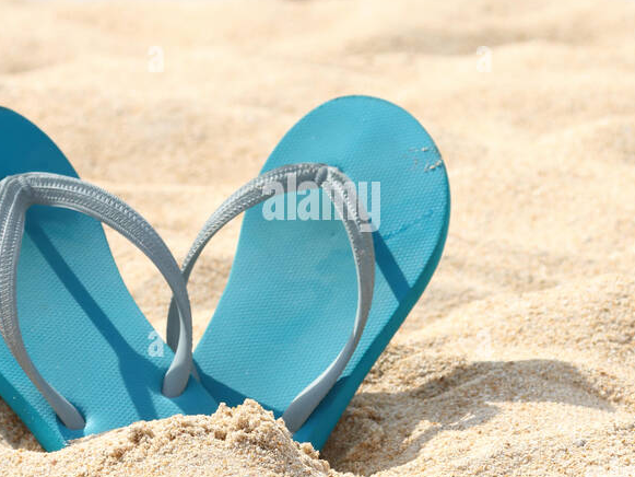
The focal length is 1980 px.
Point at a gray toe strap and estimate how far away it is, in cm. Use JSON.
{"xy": [359, 252], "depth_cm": 96.0}
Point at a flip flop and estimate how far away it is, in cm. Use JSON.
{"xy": [325, 262], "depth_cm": 104.4}
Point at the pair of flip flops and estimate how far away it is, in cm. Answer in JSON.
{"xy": [84, 314], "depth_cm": 102.6}
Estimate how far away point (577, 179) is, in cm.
125.4
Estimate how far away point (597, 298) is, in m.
1.048
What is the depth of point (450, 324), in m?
1.066
